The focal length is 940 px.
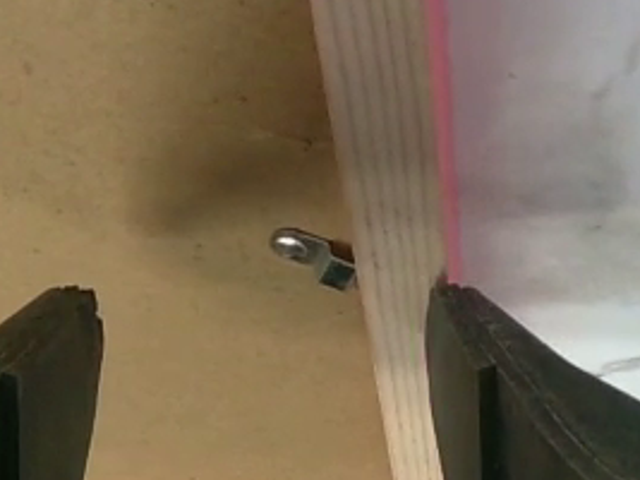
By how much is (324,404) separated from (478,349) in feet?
0.270

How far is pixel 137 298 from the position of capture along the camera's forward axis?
0.179 meters

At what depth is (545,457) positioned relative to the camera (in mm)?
83

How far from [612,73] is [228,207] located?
0.065 meters

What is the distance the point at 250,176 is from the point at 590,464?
8.7cm

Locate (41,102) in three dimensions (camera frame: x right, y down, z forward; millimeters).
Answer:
(-44, -22, 149)

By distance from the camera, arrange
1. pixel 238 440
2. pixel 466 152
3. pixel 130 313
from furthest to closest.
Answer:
pixel 238 440 > pixel 130 313 > pixel 466 152

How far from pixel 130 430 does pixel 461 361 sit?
0.364 ft

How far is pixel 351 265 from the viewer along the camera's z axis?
16.2cm

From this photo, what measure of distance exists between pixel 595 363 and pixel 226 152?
86mm

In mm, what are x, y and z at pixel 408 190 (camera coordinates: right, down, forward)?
(13, -7, 139)

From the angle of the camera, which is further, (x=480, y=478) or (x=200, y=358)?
(x=200, y=358)

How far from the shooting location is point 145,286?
0.176 meters

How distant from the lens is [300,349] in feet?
0.594

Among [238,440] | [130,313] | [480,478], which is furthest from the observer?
[238,440]

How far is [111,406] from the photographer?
8.09 inches

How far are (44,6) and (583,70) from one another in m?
0.080

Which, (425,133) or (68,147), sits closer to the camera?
(425,133)

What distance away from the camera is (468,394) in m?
0.117

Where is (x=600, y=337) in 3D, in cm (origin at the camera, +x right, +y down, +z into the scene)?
(5.3, 1.8, 18.1)

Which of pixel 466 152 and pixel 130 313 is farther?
pixel 130 313

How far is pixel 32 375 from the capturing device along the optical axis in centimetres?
11.1

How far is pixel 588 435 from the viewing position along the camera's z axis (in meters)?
0.087
